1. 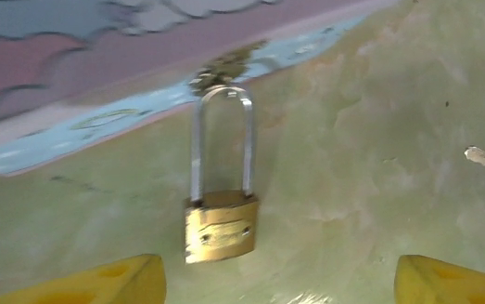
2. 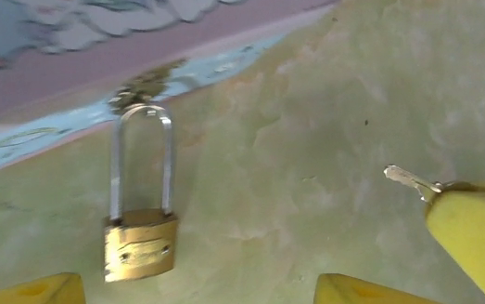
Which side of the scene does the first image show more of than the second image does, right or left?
left
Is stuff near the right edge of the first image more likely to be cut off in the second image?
no
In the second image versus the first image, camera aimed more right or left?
right
